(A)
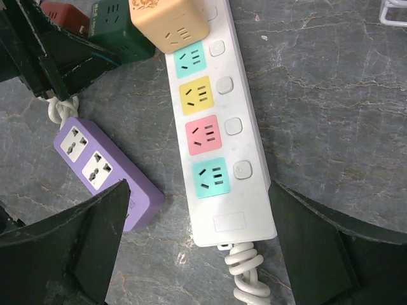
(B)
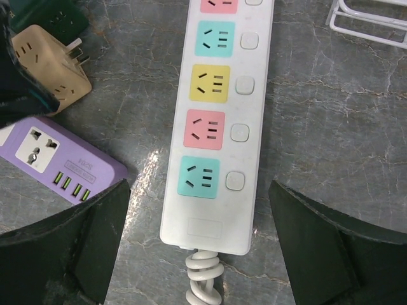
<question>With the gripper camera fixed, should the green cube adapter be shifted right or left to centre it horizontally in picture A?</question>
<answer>right</answer>
